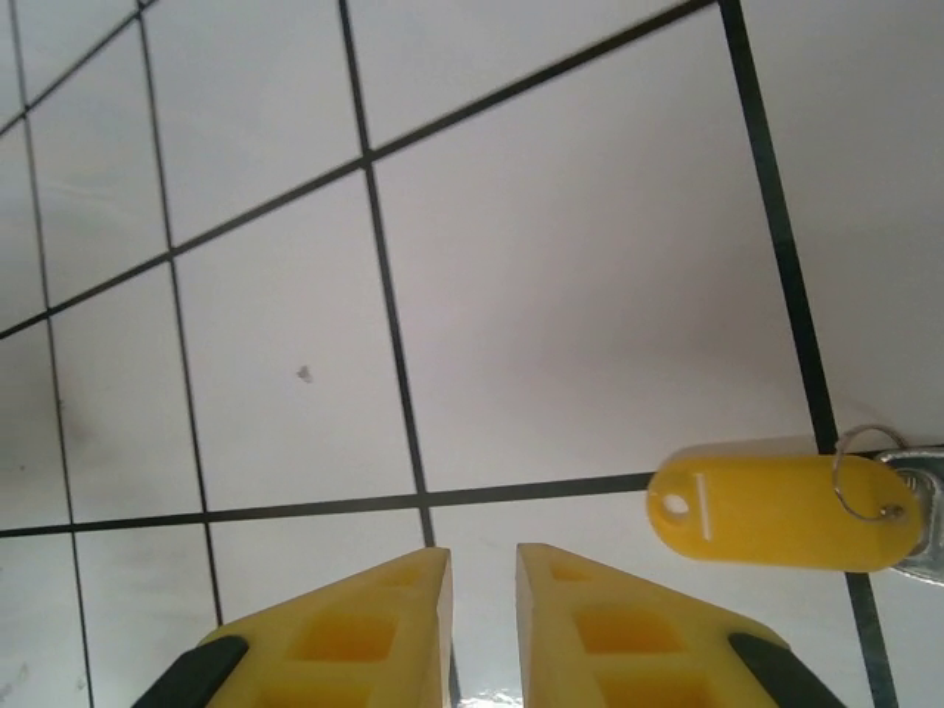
Need the vertical delta between the gripper's pointing axis and the loose key in gripper coordinates.
Answer:
8 mm up.
To get my fingers lined up with the yellow tag, which way and how far do I move sideways?
Answer:
Approximately 57 mm right.
how much to nudge the hand left or right for the loose key
Answer:
Roughly 80 mm right for the loose key.
